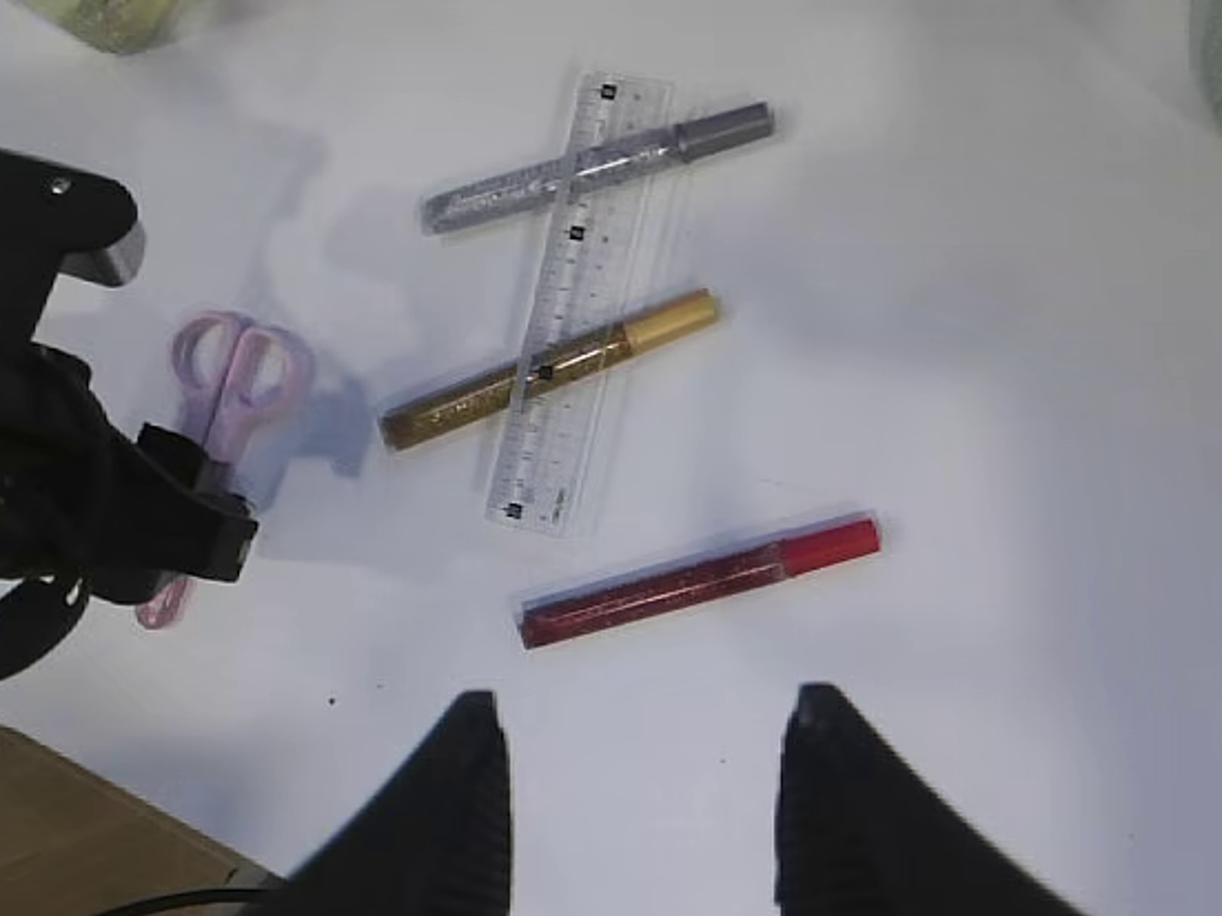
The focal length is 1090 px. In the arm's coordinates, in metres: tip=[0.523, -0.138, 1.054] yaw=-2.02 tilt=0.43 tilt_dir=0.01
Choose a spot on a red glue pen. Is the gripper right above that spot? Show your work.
Red glue pen: at (699, 577)
Where the gripper would land: (772, 531)
Error right in the picture ~ -0.025 m
Error up in the picture ~ -0.015 m
Picture right, in the arm's axes = (cos(yaw), sin(yaw)) = (cos(-2.02), sin(-2.02)) = (-0.434, -0.901)
Picture up, in the arm's axes = (-sin(yaw), cos(yaw)) = (0.901, -0.434)
Move = error right * picture right + error up * picture up = -0.025 * (-0.434, -0.901) + (-0.015) * (0.901, -0.434) = (-0.003, 0.029) m
New position = tip + move = (0.523, -0.138) + (-0.003, 0.029) = (0.520, -0.109) m
Length of the move = sqrt((-0.003)**2 + 0.029**2) = 0.029 m
Lined up (within 0.02 m)? 0.029 >= 0.02, so no
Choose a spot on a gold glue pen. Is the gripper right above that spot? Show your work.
Gold glue pen: at (544, 369)
Where the gripper would land: (772, 531)
Error right in the picture ~ -0.080 m
Error up in the picture ~ 0.058 m
Picture right, in the arm's axes = (cos(yaw), sin(yaw)) = (cos(-2.02), sin(-2.02)) = (-0.434, -0.901)
Picture up, in the arm's axes = (-sin(yaw), cos(yaw)) = (0.901, -0.434)
Move = error right * picture right + error up * picture up = -0.080 * (-0.434, -0.901) + 0.058 * (0.901, -0.434) = (0.087, 0.047) m
New position = tip + move = (0.523, -0.138) + (0.087, 0.047) = (0.610, -0.091) m
Length of the move = sqrt(0.087**2 + 0.047**2) = 0.099 m
Lined up (within 0.02 m)? 0.099 >= 0.02, so no
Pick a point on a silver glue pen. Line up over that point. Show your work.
Silver glue pen: at (602, 163)
Where the gripper would land: (772, 531)
Error right in the picture ~ -0.060 m
Error up in the picture ~ 0.130 m
Picture right, in the arm's axes = (cos(yaw), sin(yaw)) = (cos(-2.02), sin(-2.02)) = (-0.434, -0.901)
Picture up, in the arm's axes = (-sin(yaw), cos(yaw)) = (0.901, -0.434)
Move = error right * picture right + error up * picture up = -0.060 * (-0.434, -0.901) + 0.130 * (0.901, -0.434) = (0.143, -0.002) m
New position = tip + move = (0.523, -0.138) + (0.143, -0.002) = (0.666, -0.140) m
Length of the move = sqrt(0.143**2 + (-0.002)**2) = 0.143 m
Lined up to begin with (within 0.02 m)? 0.143 >= 0.02, so no
